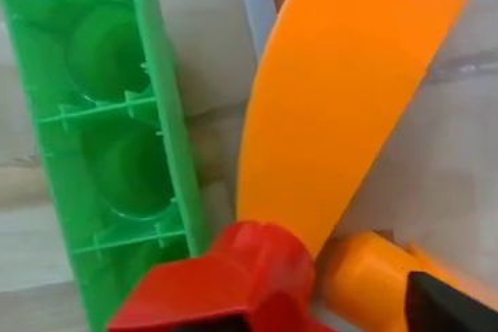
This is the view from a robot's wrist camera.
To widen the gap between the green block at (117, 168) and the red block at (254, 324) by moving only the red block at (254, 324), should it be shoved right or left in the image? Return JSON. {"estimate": "right"}
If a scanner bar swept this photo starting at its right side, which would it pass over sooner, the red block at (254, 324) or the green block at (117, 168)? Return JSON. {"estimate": "the red block"}
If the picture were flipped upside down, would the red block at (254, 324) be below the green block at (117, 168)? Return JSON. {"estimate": "no"}
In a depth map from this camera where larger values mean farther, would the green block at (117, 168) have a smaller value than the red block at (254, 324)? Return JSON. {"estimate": "no"}
